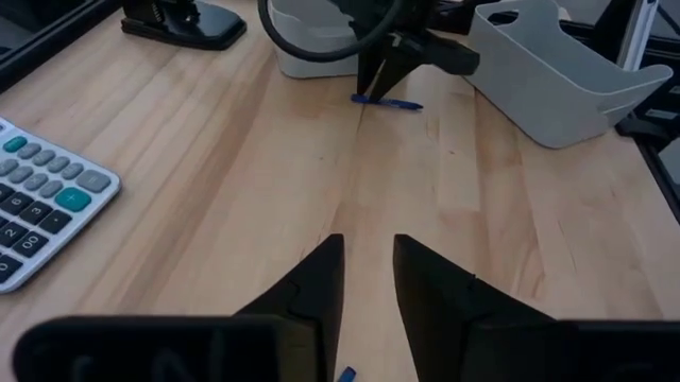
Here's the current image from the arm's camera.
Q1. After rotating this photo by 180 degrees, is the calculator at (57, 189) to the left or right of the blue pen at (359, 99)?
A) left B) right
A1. B

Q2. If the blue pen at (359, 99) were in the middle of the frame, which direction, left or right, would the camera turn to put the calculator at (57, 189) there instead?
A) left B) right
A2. A

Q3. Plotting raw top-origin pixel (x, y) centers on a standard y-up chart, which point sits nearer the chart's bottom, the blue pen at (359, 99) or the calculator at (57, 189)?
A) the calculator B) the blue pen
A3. B

